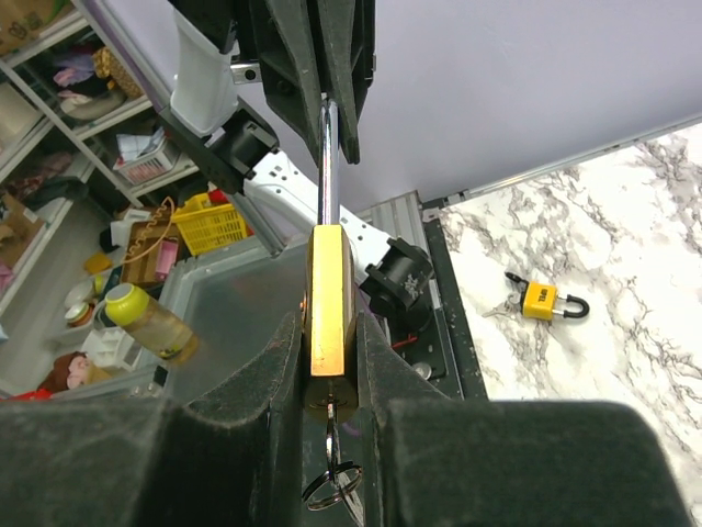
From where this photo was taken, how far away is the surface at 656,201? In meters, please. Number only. 0.61
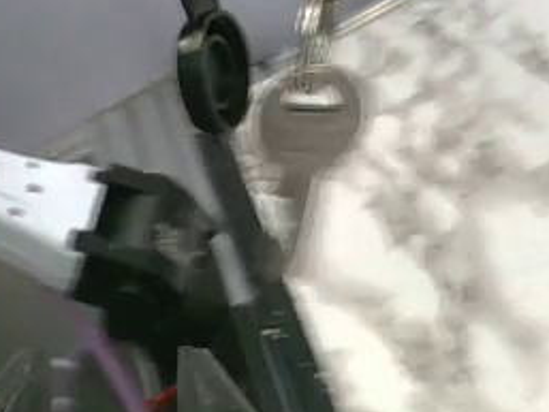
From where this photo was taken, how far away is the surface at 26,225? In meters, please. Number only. 0.46
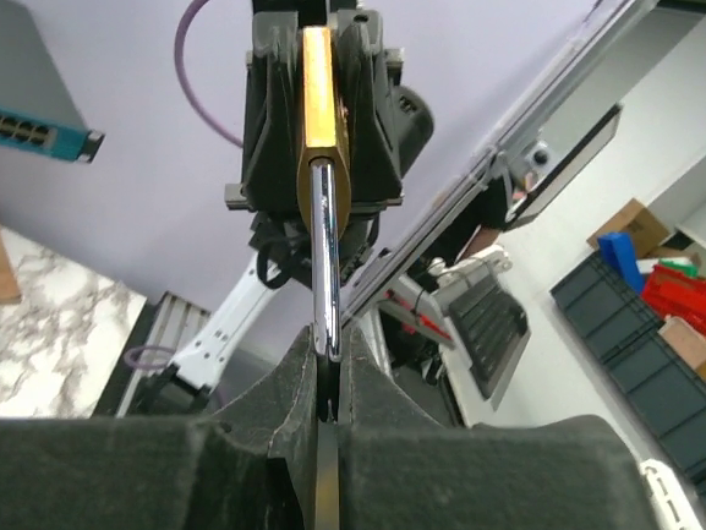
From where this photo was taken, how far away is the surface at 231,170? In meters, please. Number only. 0.79
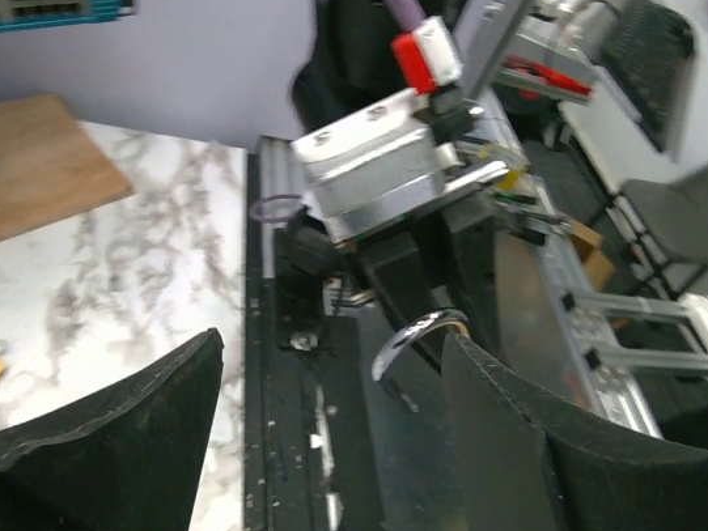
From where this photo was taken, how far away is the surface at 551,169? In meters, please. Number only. 2.75
